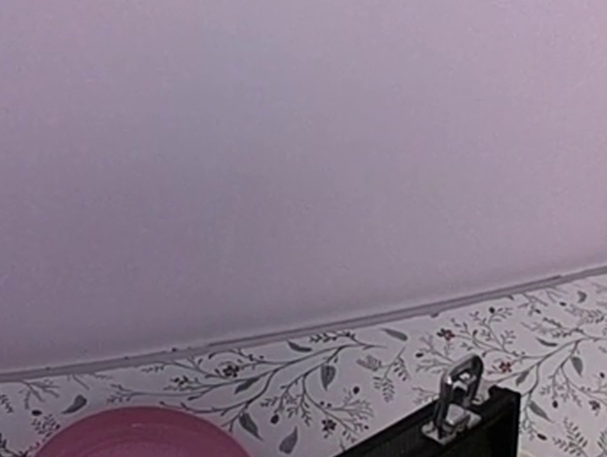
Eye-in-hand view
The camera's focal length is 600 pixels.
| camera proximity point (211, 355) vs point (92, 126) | Point (92, 126) |
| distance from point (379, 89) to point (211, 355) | 12.0 inches |
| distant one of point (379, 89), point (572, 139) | Point (572, 139) |
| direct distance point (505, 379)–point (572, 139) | 11.3 inches |
